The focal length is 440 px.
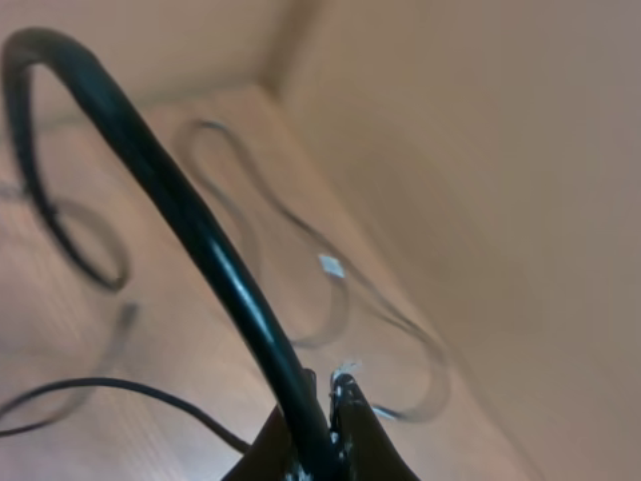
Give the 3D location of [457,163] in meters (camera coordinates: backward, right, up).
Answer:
(-0.489, 0.156, 0.087)

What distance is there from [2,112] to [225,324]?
0.363m

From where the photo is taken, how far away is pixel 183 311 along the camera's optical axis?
51.8 centimetres

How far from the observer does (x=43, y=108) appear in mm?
543

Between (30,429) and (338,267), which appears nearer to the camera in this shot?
(30,429)

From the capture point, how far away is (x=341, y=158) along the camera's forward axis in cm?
62.0

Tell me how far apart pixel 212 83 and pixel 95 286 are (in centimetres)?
36.6

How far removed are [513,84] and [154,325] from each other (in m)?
0.458

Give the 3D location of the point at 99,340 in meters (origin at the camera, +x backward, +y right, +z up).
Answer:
(-0.468, -0.237, -0.107)

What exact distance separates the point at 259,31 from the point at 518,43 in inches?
15.06

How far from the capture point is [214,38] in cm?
61.8

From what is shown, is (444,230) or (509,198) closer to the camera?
(509,198)

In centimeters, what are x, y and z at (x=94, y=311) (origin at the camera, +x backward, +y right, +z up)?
(-47.7, -24.7, -7.8)

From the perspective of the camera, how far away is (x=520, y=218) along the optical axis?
459mm

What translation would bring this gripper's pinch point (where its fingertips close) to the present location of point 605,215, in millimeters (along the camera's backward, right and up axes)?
(-302, 266, 57)

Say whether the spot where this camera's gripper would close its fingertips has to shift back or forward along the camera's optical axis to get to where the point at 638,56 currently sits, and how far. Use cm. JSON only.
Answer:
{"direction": "forward", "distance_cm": 24.2}

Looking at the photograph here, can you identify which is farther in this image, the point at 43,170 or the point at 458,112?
the point at 43,170

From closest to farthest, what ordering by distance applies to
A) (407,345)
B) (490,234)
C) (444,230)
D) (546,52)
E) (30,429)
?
(546,52)
(30,429)
(490,234)
(444,230)
(407,345)

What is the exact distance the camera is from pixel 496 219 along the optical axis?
481 millimetres

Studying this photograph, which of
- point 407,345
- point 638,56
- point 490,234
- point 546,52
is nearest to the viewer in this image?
point 638,56

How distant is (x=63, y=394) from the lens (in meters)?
0.433

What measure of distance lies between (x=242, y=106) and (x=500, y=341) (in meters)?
0.515

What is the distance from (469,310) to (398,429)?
0.602ft

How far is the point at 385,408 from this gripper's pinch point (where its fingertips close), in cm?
52.4

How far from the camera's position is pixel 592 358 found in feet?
1.522

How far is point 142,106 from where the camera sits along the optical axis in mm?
618

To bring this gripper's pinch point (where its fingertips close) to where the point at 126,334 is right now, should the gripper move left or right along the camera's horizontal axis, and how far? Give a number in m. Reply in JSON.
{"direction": "left", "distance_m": 0.215}
